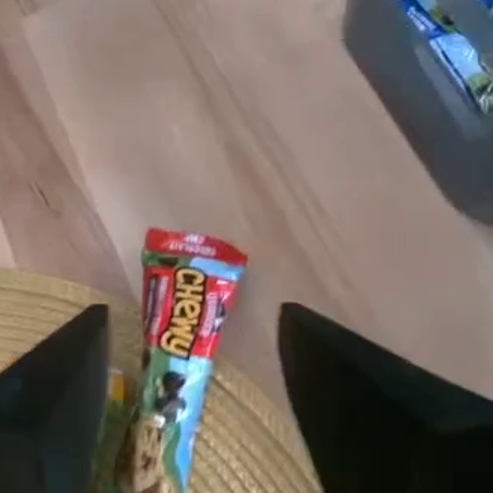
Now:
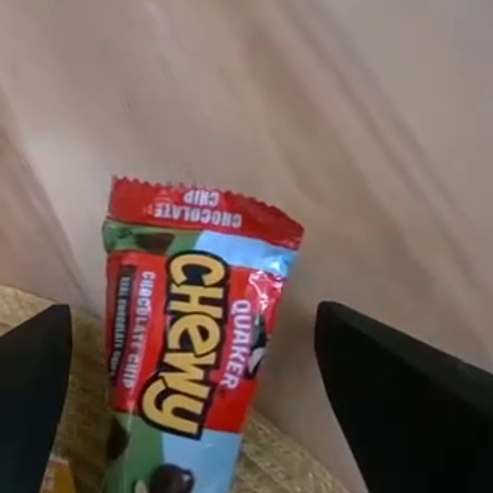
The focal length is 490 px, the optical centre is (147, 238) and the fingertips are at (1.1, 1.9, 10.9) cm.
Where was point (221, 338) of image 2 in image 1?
[201, 311]
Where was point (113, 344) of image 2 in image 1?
[145, 313]
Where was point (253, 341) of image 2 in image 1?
[217, 313]
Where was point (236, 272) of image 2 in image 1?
[210, 278]
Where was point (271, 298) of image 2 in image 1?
[227, 292]
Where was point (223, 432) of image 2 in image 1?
[201, 356]
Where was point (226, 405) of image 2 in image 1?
[202, 344]
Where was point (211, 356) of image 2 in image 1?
[195, 320]
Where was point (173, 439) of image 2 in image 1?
[175, 359]
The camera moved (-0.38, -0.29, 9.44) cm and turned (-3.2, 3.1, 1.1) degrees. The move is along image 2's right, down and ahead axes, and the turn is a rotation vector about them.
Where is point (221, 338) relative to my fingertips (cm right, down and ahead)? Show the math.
Same point in image 1: (201, 311)
Lens distortion: small
Without the rotation = (201, 311) rotated by (3.2, -3.1, -1.1) degrees = (175, 282)
Disparity in y = 282 - 338 = -56 px
Pixels from centre = 282 - 238 = 44 px
Depth = (focal length · move down - pixels from centre · move ahead) / disparity = (490 · (-0.29) - 44 · 9.44) / (-56) = (-142.1 - 415.36) / (-56) = -557.46 / (-56) = 10.0 cm
Right of the camera = (x - centre x) · depth / focal length = (221 - 147) · 10.0 / 490 = 1.5 cm
Down from the camera = (y - centre y) · depth / focal length = (338 - 238) · 10.0 / 490 = 2.0 cm
Offset = (right, down, depth) - fingertips = (1.5, 2.0, 10.0) - (1.1, 1.9, 10.9) = (0.4, 0.1, -0.9) cm
Would the fingertips close on that exact spot? yes
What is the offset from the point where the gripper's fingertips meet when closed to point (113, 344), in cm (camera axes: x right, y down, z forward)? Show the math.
Same point in image 1: (145, 313)
Lens distortion: small
Without the rotation = (145, 313) rotated by (3.2, -3.1, -1.1) degrees = (120, 286)
Disparity in y = 286 - 344 = -58 px
Pixels from centre = 286 - 238 = 48 px
Depth = (focal length · move down - pixels from centre · move ahead) / disparity = (490 · (-0.29) - 48 · 9.44) / (-58) = (-142.1 - 453.12) / (-58) = -595.22 / (-58) = 10.3 cm
Right of the camera = (x - centre x) · depth / focal length = (113 - 147) · 10.3 / 490 = -0.7 cm
Down from the camera = (y - centre y) · depth / focal length = (344 - 238) · 10.3 / 490 = 2.2 cm
Offset = (right, down, depth) - fingertips = (-0.7, 2.2, 10.3) - (1.1, 1.9, 10.9) = (-1.8, 0.3, -0.6) cm
Would the fingertips close on that exact spot? yes
